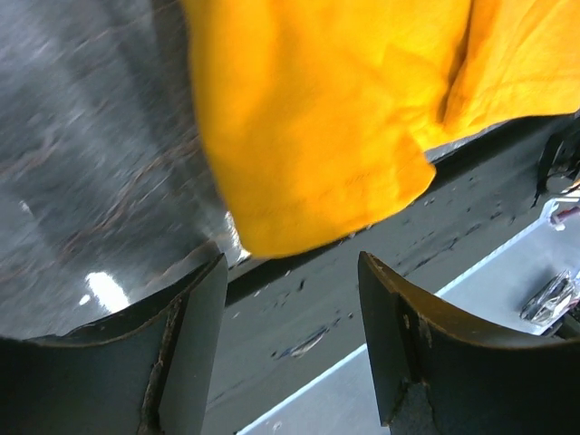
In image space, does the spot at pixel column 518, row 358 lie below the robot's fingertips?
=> Yes.
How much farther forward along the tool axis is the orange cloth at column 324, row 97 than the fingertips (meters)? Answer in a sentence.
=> The axial distance from the jaws to the orange cloth at column 324, row 97 is 0.024 meters.
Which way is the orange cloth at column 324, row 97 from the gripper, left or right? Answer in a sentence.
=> With the gripper as reference, the orange cloth at column 324, row 97 sits to the right.
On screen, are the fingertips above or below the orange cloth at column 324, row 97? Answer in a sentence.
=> In the shot, the fingertips are below the orange cloth at column 324, row 97.
